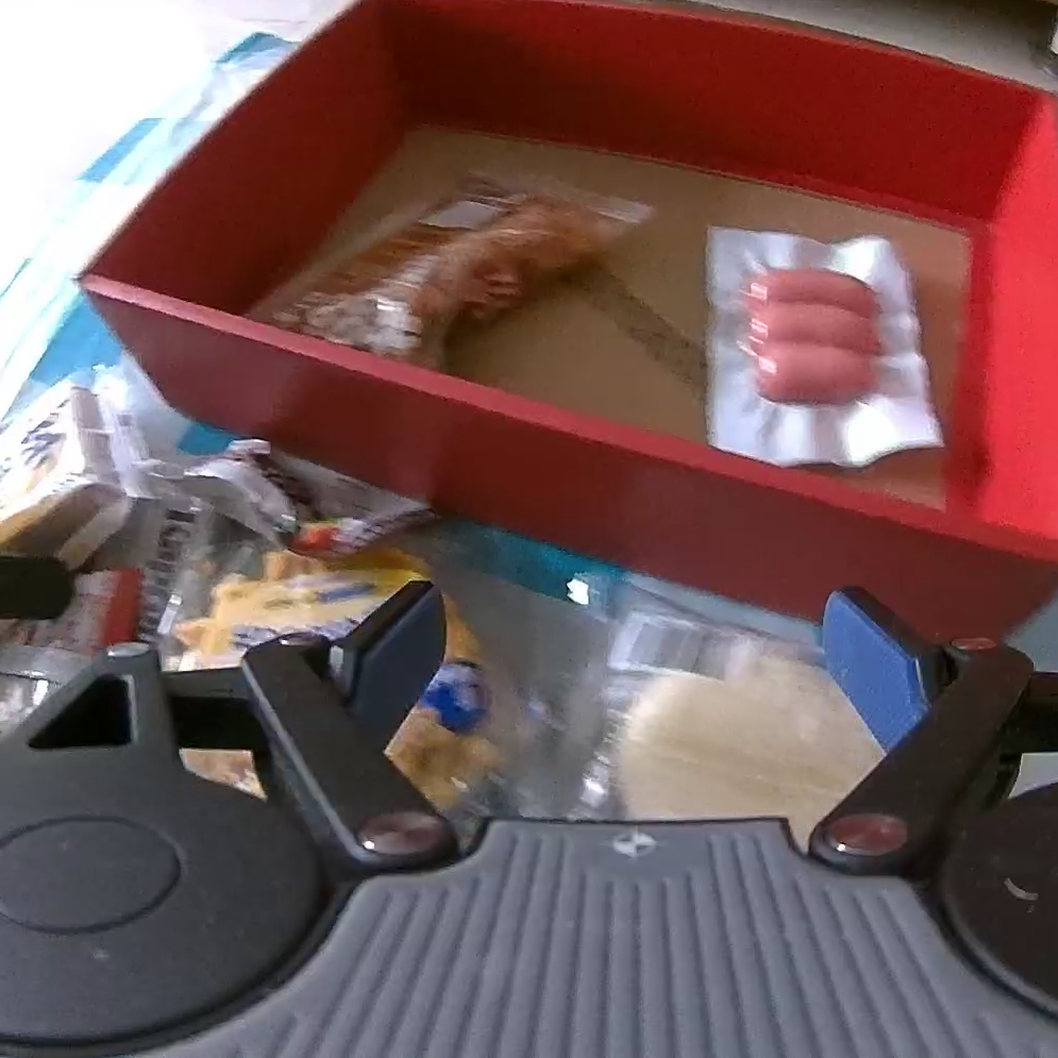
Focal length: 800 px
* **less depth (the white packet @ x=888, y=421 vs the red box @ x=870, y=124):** The white packet
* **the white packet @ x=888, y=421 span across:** 6.9 centimeters
